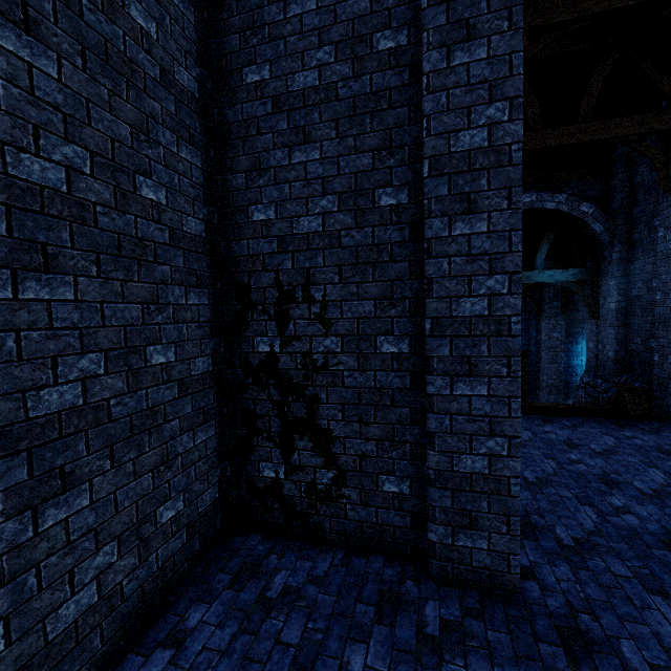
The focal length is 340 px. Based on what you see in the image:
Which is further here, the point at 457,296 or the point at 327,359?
the point at 327,359

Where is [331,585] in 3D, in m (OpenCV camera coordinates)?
(-0.04, 2.50, 3.36)

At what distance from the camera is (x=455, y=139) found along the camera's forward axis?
3033 mm

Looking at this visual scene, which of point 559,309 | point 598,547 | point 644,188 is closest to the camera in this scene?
point 598,547

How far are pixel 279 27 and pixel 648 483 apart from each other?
7929 millimetres

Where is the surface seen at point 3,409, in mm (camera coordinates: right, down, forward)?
(-2038, 454, 2061)

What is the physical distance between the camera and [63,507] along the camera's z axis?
7.83ft

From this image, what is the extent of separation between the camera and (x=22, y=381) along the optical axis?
2.16m

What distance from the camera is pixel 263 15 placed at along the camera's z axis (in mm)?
3756

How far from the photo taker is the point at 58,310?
2.37m

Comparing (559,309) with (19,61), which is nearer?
(19,61)

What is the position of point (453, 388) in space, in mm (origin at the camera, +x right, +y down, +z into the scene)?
(1121, 503, 3188)

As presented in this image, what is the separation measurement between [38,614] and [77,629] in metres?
0.40

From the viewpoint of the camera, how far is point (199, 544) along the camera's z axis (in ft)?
12.3

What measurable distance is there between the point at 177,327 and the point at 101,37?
2452mm

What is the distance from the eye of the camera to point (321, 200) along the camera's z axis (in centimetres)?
372

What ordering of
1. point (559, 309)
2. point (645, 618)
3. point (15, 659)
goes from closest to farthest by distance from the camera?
1. point (15, 659)
2. point (645, 618)
3. point (559, 309)

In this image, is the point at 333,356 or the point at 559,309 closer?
the point at 333,356

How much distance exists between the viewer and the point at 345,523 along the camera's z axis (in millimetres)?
3904

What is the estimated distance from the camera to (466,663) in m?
2.58

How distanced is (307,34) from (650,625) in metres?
6.49

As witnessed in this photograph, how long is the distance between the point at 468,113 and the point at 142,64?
118 inches

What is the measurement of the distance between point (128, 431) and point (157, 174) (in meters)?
2.41
